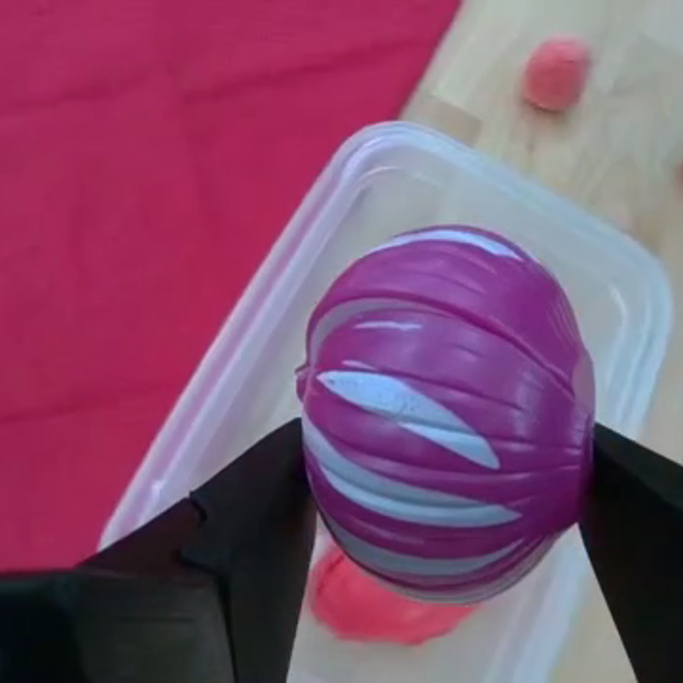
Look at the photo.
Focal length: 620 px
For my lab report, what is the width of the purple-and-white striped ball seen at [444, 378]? 4.0cm
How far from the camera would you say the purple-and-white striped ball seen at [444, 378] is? 7.5cm
